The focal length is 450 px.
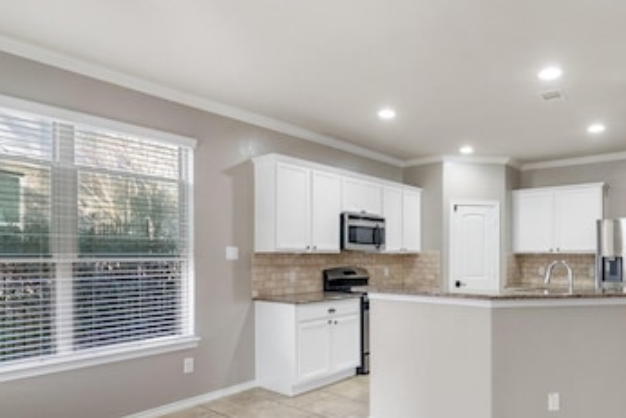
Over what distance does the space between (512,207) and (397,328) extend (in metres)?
3.86

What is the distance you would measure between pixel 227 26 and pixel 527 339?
104 inches

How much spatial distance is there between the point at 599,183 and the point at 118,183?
5481 millimetres

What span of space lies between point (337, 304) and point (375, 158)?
2349 millimetres

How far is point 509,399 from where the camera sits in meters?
2.48

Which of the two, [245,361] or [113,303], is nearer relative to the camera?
[113,303]

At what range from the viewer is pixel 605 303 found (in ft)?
8.20

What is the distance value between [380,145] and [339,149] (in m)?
0.54

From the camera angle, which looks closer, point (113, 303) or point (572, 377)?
point (572, 377)

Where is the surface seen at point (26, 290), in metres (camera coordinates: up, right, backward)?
(-0.57, -1.81, -3.30)

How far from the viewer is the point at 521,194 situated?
5964 mm

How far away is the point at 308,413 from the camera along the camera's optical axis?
139 inches

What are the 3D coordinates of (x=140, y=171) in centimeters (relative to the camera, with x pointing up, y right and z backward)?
(27, -128, -388)

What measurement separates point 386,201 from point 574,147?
8.25 feet

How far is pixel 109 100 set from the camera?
380 cm

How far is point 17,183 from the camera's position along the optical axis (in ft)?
10.9

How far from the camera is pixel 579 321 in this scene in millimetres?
2506

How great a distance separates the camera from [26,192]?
3.35 meters

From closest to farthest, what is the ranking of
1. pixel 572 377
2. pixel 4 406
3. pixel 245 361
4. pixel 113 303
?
pixel 572 377, pixel 4 406, pixel 113 303, pixel 245 361

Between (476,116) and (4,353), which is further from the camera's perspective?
(476,116)

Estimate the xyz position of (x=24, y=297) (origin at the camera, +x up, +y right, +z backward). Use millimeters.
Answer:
(-612, -1822, -3294)

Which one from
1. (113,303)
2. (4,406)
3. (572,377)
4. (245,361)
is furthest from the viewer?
(245,361)

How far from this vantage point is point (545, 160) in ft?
19.7
